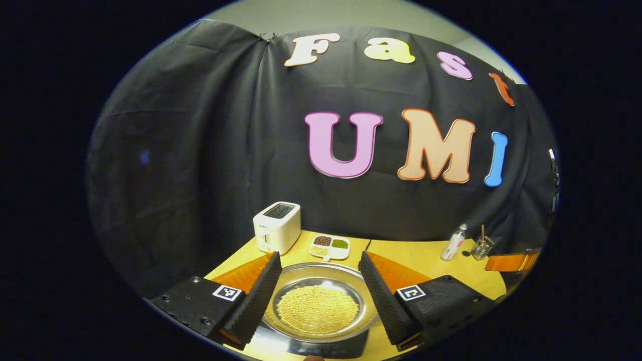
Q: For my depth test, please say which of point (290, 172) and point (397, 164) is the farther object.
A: point (290, 172)
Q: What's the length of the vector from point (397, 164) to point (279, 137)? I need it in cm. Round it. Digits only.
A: 51
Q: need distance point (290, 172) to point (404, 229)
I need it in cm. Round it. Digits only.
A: 57
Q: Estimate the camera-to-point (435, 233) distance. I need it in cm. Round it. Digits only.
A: 58
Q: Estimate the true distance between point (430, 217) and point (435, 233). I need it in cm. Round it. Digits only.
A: 12
